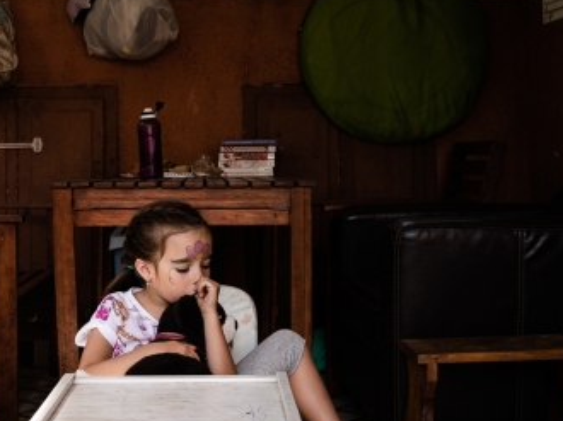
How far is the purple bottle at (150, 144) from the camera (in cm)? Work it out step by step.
Endpoints: (157, 101), (155, 178)
Physical size ≈ 29.8 cm
Size in pixels = √((157 - 155)² + (178 - 101)²) = 77 px
Focal length ≈ 840 px
Distance = focal length × physical size / size in pixels = 840 × 29.8 / 77 = 325.1 cm
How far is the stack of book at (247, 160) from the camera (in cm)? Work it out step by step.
Endpoints: (218, 158), (275, 158)
Physical size ≈ 23.2 cm
Size in pixels = 275 - 218 = 57 px
Distance = focal length × physical size / size in pixels = 840 × 23.2 / 57 = 341.9 cm
